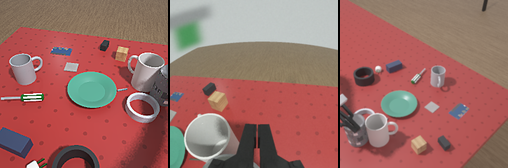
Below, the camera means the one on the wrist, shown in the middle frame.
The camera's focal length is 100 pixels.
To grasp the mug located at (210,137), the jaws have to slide left.
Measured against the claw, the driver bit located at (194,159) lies left.
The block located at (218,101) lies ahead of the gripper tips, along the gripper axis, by 0.16 meters.
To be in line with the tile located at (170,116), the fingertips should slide 0.31 meters to the left.
